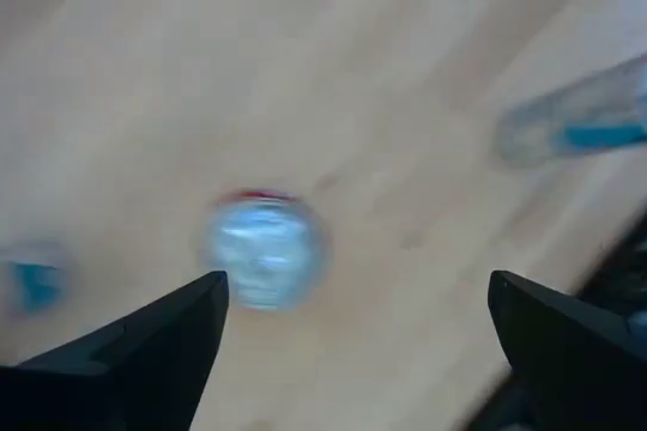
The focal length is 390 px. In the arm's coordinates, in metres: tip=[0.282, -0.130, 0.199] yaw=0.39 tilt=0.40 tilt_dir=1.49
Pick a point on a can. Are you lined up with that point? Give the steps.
Can: at (265, 243)
Where the gripper would land: (283, 245)
Error right in the picture ≈ -0.015 m
Error up in the picture ≈ 0.002 m
Picture right, in the arm's axes = (cos(yaw), sin(yaw)) = (cos(0.39), sin(0.39)) = (0.925, 0.380)
Picture up, in the arm's axes = (-sin(yaw), cos(yaw)) = (-0.380, 0.925)
Move = error right × picture right + error up × picture up = -0.015 × (0.925, 0.380) + 0.002 × (-0.380, 0.925) = (-0.015, -0.004) m
Goal = tip + move = (0.282, -0.130) + (-0.015, -0.004) = (0.267, -0.134) m
Length of the move = √((-0.015)² + (-0.004)²) = 0.016 m
Lined up (within 0.02 m)? 0.016 < 0.02, so yes
